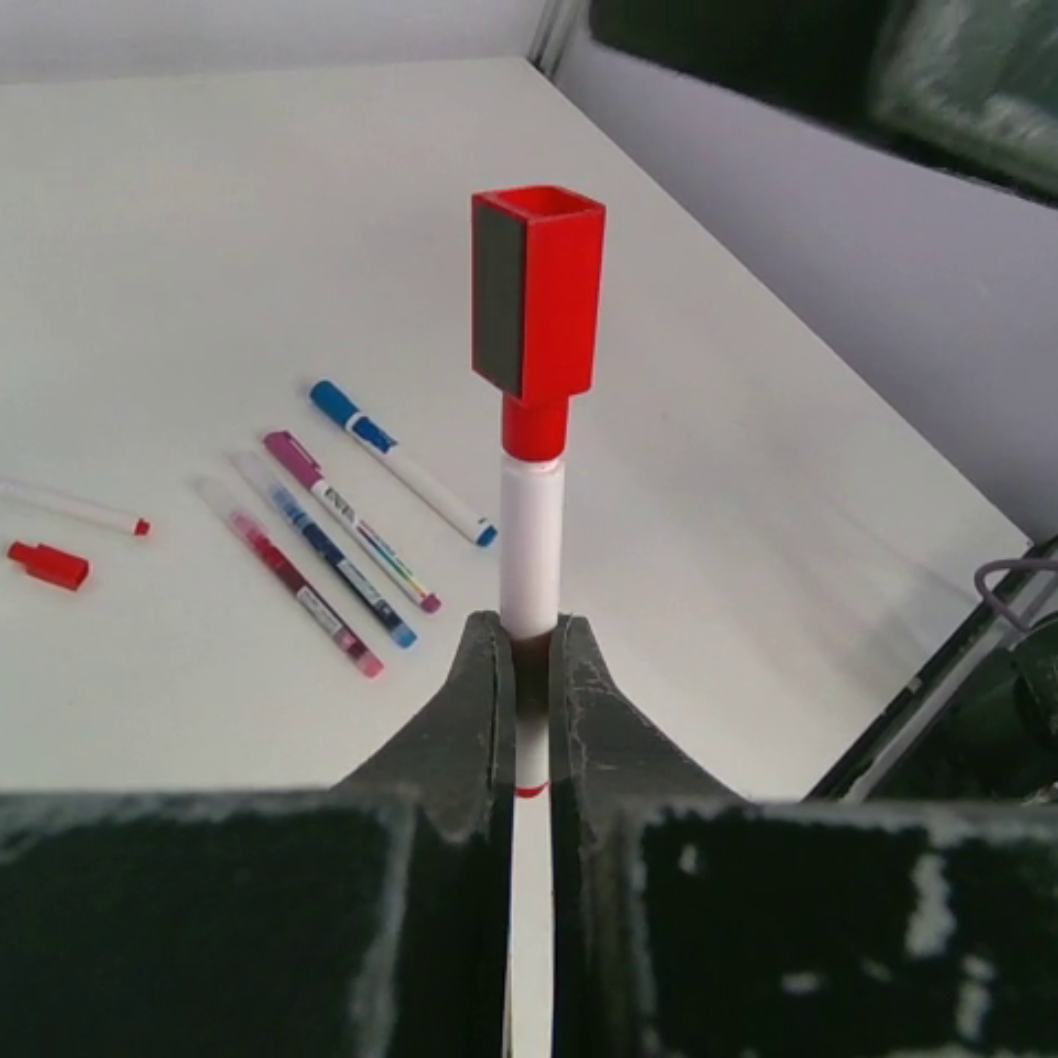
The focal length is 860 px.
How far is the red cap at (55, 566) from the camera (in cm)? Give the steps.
Real size ≈ 3.7 cm
Opposite edges: (9, 550), (85, 577)
Size in the image = √((85 − 9)² + (577 − 550)²) = 81 px
Depth = focal length × real size ÷ size in the image = 860 × 3.7 ÷ 81 = 39.3 cm
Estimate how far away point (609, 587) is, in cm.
52.7
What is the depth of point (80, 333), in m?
0.493
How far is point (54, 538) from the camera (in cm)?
41.8
